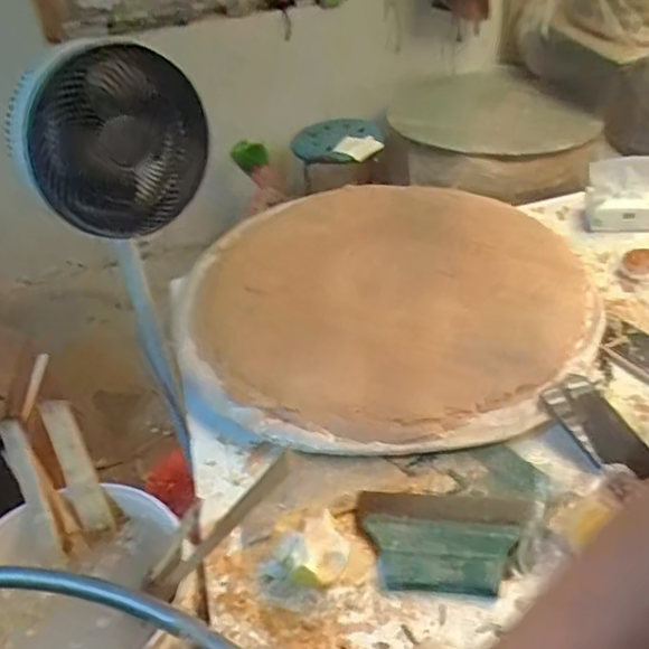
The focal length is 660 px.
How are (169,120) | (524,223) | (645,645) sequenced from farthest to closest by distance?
(524,223) → (169,120) → (645,645)

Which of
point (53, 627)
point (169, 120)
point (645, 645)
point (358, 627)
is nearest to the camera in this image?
point (645, 645)

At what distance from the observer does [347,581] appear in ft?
2.430

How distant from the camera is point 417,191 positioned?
131.1 cm

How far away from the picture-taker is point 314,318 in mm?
1017

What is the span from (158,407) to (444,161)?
115.8 centimetres

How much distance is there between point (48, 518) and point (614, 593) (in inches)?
27.92

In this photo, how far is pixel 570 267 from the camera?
43.65 inches

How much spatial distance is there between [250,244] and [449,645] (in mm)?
782

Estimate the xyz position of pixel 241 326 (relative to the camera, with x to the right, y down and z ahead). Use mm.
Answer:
(-128, 3, 1010)

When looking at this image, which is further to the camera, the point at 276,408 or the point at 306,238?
the point at 306,238

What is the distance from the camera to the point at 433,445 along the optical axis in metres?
0.850

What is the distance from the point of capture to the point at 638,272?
1072mm

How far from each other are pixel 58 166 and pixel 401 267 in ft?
1.842

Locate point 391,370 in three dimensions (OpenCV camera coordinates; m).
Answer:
(0.093, 0.065, 0.923)

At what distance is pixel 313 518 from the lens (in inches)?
29.24

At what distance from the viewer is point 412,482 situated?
2.725 feet

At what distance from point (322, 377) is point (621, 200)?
2.240 ft

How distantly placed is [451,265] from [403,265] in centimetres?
8.1

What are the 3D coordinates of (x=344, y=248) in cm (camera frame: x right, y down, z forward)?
(3.4, -13.0, 113.3)

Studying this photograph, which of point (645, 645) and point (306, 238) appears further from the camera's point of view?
point (306, 238)

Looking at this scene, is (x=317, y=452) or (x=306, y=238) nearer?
(x=317, y=452)

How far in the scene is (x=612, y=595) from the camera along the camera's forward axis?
0.331 m
